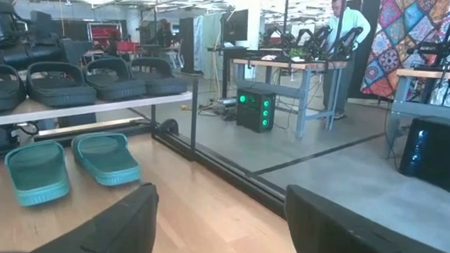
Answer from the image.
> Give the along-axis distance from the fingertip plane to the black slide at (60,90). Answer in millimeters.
381 mm.
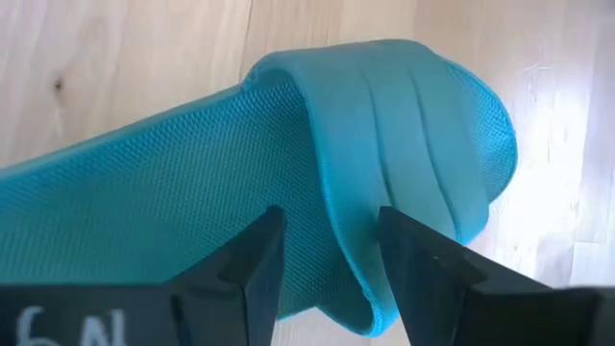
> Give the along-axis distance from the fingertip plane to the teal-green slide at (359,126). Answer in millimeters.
15 mm.
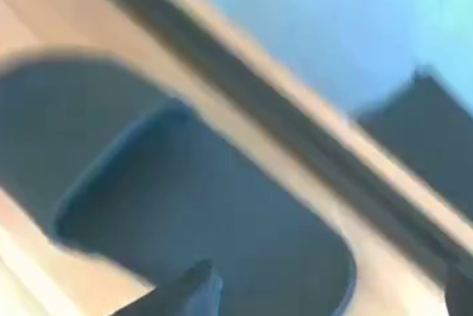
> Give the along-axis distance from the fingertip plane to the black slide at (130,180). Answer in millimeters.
121 mm.
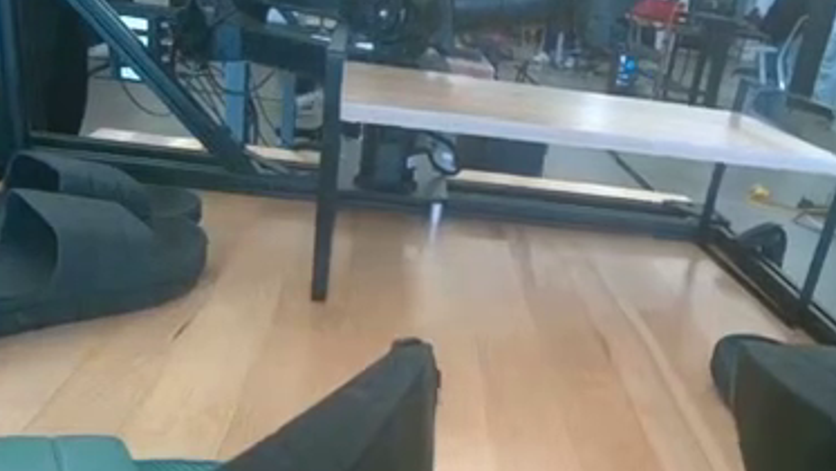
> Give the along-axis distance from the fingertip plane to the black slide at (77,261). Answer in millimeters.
304 mm.
